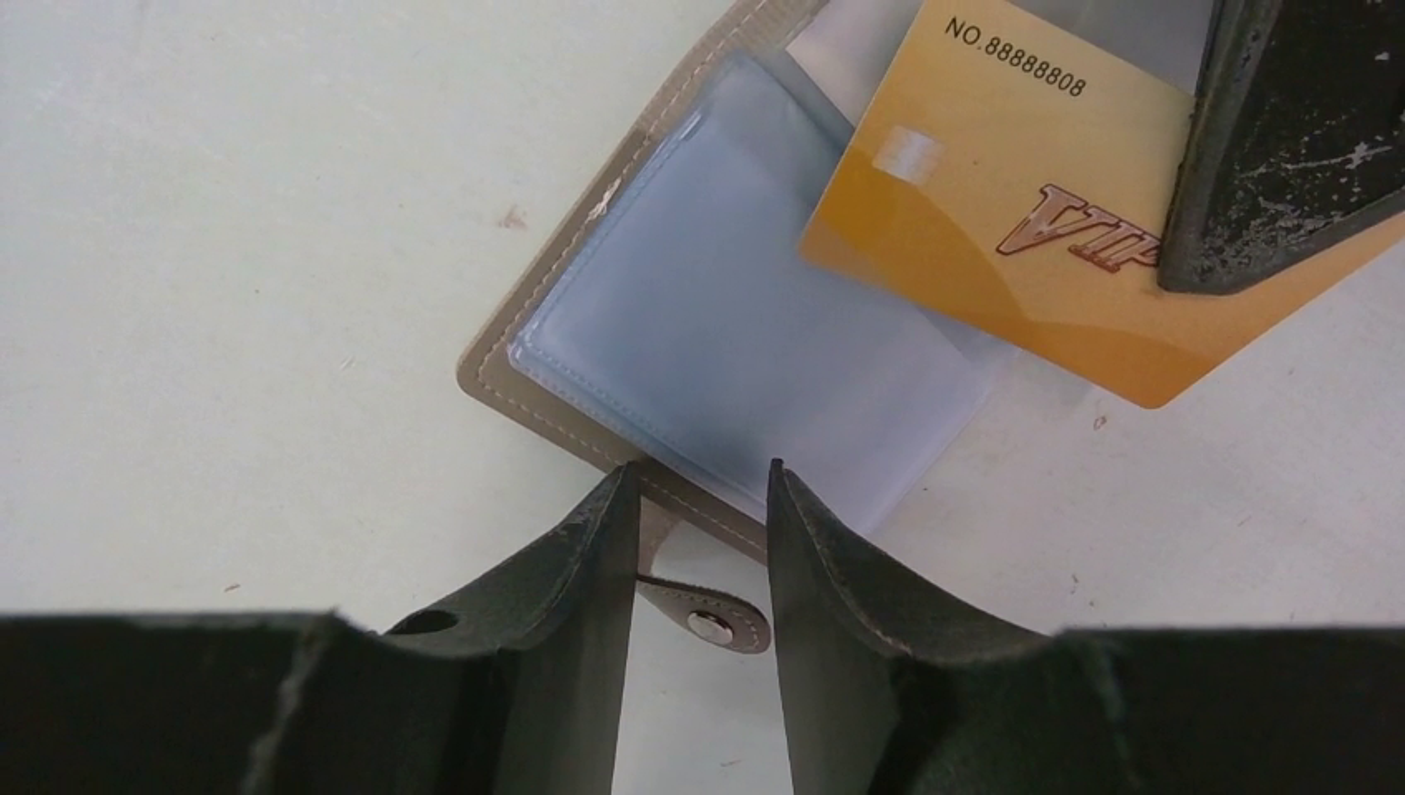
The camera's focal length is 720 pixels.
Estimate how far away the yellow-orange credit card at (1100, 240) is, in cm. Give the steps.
Physical span ≈ 5.2 cm
Opposite edges: (1043, 356), (1177, 88)
Span in pixels = √((1177 − 1043)² + (356 − 88)²) = 300 px
Distance = focal length × physical span / span in pixels = 720 × 5.2 / 300 = 12.5 cm
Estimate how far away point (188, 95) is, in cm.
10.8
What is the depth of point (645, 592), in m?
0.17
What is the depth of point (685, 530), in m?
0.17
